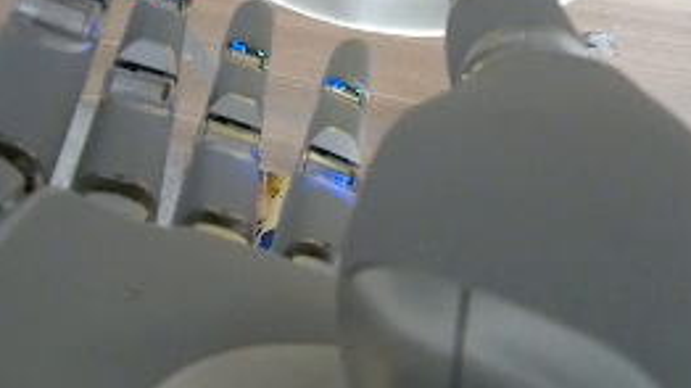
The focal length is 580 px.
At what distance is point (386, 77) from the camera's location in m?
0.408

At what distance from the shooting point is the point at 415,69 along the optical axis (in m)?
0.385

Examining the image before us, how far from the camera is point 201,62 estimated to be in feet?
1.514

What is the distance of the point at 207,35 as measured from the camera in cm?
40.9

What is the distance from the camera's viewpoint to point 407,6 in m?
0.200

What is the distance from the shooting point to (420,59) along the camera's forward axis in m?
0.368
